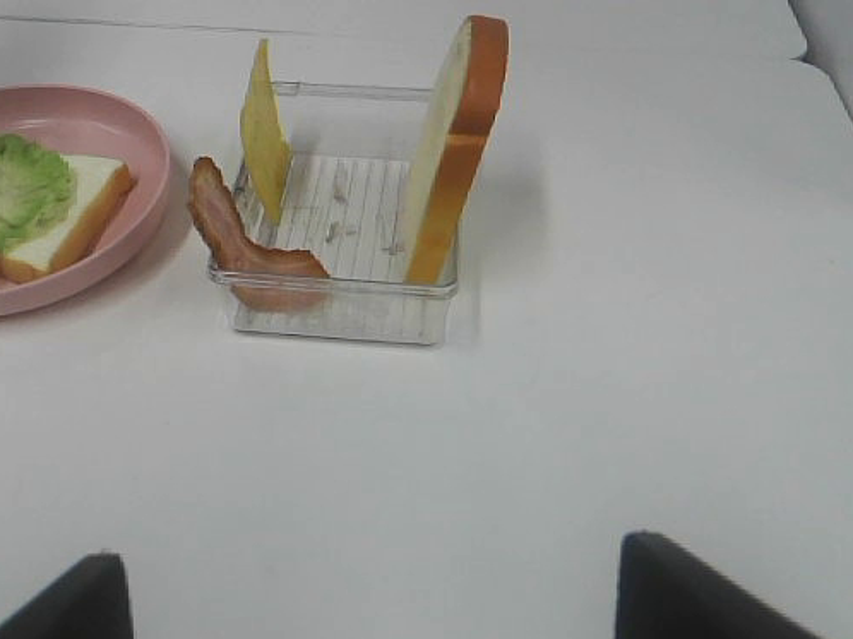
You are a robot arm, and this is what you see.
[request] To get the bread at pixel (466, 95) straight ahead of the gripper, up or down in its camera view? Reply in plain English.
[reply] Up in the wrist-cam view.
[request] Does the bread at pixel (466, 95) appear on the right-hand side relative to the gripper? (yes/no)
[reply] Yes.
[request] How much reach is still needed along the approach axis to get level with the bread at pixel (466, 95)? I need it in millimeters. Reply in plain English.
[reply] The bread at pixel (466, 95): 332 millimeters.
